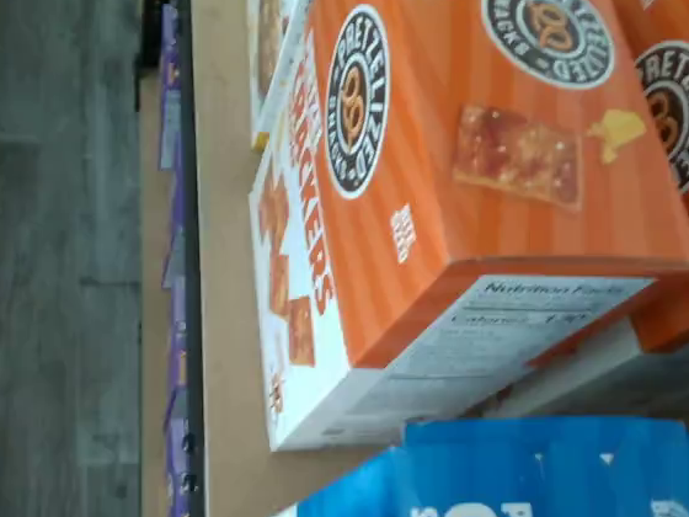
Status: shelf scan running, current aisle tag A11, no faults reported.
**Question:** what depth is the orange carton at (447, 184) at
Tell me briefly.
**Answer:** About 17 cm from the camera.

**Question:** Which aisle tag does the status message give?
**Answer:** The status message gives aisle tag A11.

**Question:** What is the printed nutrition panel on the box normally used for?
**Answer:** Telling shoppers what's in the food

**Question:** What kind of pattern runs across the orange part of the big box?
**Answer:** Stripes in shades of orange

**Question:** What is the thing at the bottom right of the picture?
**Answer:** It is a bright blue package with white lettering, only partly in view.

